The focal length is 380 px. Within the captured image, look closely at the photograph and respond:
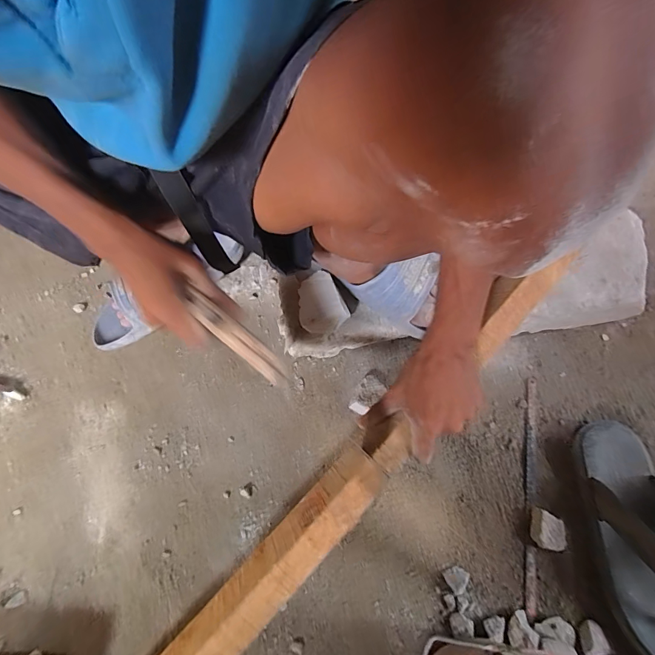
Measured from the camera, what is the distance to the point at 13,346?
2.017 ft

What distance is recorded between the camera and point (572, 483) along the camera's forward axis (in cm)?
47.6

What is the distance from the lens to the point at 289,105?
219 millimetres

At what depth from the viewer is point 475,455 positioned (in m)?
0.505

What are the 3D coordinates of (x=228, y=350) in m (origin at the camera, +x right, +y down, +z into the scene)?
(-0.154, 0.037, 0.589)

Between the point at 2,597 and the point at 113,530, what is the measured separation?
0.145 meters

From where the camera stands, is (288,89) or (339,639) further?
(339,639)

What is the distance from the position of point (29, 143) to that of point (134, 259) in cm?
12.6

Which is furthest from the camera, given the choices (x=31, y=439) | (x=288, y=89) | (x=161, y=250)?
(x=31, y=439)

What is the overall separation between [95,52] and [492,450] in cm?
54.9

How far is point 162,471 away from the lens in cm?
51.9

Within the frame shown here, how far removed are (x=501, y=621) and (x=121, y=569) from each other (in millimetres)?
456

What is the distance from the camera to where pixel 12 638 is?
44.9cm

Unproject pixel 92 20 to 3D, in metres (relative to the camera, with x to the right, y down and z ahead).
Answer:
(-0.090, -0.117, 0.144)

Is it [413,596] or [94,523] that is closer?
[413,596]

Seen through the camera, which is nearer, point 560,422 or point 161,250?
point 161,250

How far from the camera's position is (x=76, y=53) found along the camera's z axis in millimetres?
164

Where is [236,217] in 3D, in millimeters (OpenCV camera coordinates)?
(-87, -106, 363)

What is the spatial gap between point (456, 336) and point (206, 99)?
10.96 inches

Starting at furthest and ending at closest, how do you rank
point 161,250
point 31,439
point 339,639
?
point 31,439, point 339,639, point 161,250

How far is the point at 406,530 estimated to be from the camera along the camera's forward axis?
46.9cm

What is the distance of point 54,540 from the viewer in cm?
49.1

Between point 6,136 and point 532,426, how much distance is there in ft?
2.139
